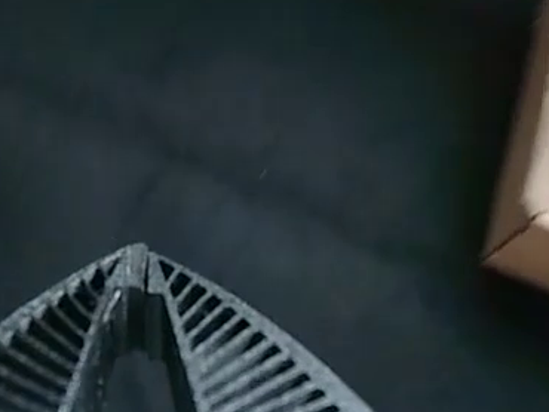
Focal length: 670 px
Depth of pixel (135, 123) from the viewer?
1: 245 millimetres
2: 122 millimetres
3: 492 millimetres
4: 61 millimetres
1: 245 millimetres
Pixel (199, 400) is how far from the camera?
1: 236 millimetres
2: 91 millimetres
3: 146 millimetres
2: 91 millimetres
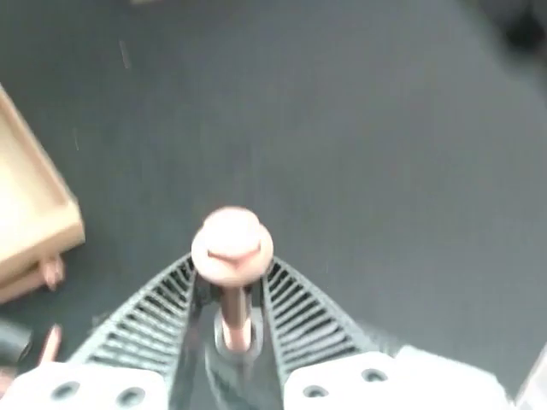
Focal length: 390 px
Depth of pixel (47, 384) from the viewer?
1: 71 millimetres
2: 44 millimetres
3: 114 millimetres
1: 71 millimetres
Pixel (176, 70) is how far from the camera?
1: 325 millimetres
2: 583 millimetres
1: 325 millimetres
